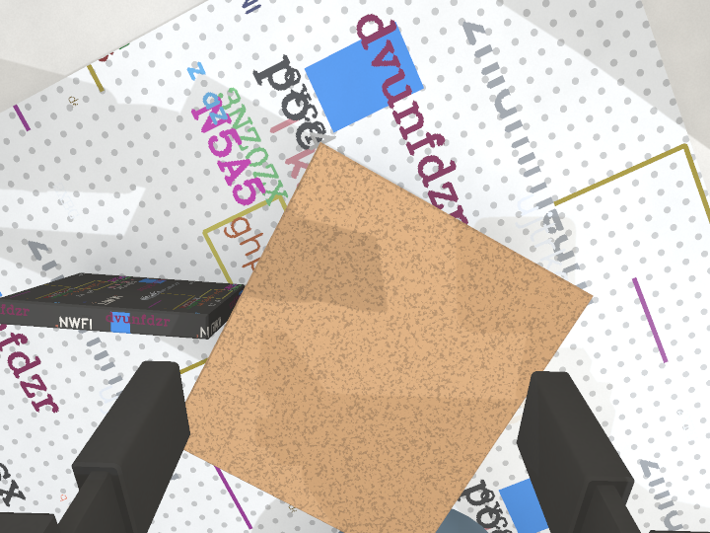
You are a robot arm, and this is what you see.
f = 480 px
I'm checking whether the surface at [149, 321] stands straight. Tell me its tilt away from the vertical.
Approx. 90°
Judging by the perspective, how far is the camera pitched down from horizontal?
Approx. 80°
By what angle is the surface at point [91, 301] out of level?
Approx. 89°
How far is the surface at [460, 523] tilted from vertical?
Approx. 0°
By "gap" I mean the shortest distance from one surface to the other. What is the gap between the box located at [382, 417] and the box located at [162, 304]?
Approx. 6 millimeters
